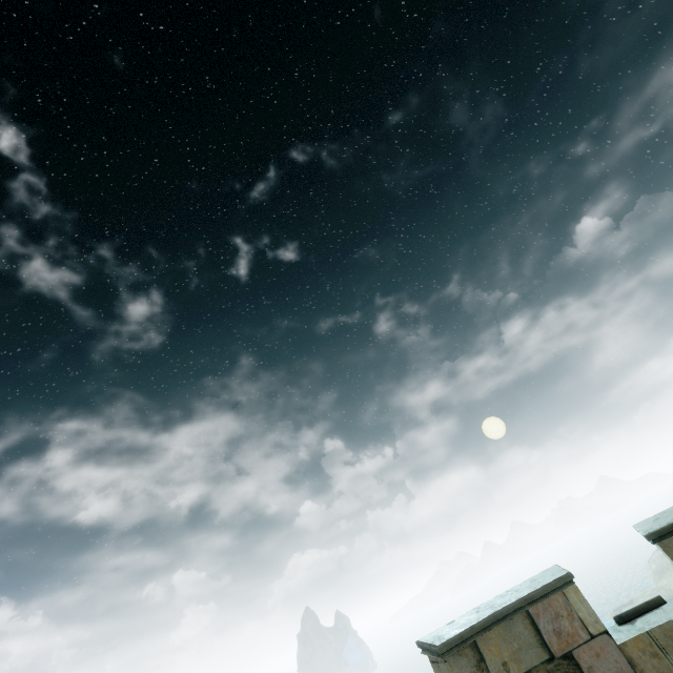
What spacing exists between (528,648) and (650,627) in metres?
1.69

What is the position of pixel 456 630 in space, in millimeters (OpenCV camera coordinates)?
(1781, 4347, 4977)

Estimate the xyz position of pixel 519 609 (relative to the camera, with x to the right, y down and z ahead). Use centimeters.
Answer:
(277, 412, 508)

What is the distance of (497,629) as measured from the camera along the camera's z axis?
496 centimetres

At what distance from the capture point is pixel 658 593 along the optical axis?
66.2 meters

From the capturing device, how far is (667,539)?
4.94 m

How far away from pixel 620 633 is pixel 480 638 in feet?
6.79

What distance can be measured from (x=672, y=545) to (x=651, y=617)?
1094 mm

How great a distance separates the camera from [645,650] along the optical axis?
4594mm

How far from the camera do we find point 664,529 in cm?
493

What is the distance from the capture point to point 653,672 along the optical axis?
447cm

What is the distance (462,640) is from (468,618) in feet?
1.65

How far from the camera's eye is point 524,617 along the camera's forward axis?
198 inches

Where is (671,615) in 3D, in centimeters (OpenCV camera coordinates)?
(467, 389, 469)

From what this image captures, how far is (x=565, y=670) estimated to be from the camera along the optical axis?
464cm

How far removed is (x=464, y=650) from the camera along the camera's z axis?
188 inches

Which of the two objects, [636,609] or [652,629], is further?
[636,609]

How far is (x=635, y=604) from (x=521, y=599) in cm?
10206

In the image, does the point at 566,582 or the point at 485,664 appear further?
the point at 566,582

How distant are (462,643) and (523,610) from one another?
108cm
